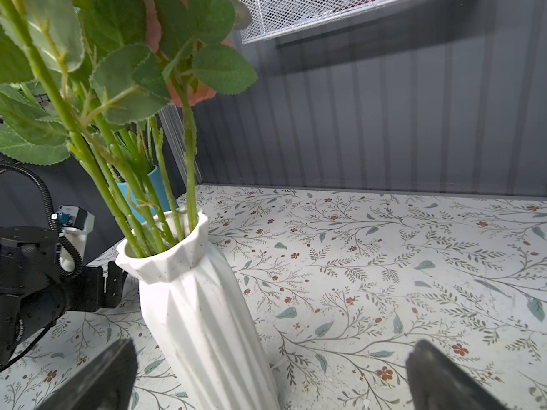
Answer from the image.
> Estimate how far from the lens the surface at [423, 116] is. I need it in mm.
565 mm
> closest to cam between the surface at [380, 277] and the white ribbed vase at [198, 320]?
the white ribbed vase at [198, 320]
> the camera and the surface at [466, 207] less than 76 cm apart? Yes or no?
yes
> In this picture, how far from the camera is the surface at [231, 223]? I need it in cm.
69.5 cm
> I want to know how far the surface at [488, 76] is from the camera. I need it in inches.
19.0 in
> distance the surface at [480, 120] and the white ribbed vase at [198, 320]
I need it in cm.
58.9 cm
